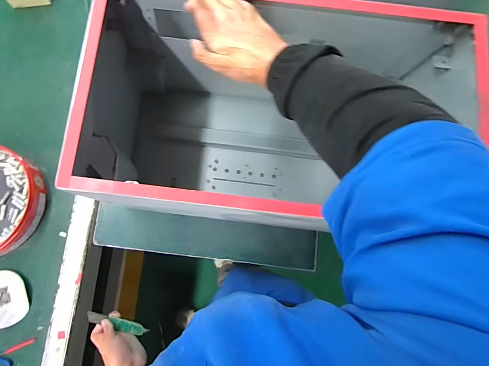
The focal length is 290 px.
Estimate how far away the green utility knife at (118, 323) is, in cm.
53.8
